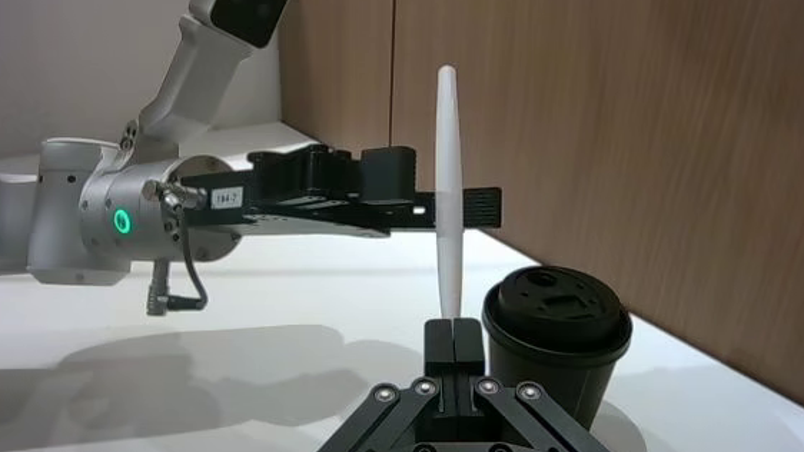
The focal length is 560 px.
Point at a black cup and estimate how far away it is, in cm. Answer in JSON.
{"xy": [558, 325], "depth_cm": 31.4}
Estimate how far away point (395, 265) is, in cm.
58.5
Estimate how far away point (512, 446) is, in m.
0.116
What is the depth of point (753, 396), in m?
0.425
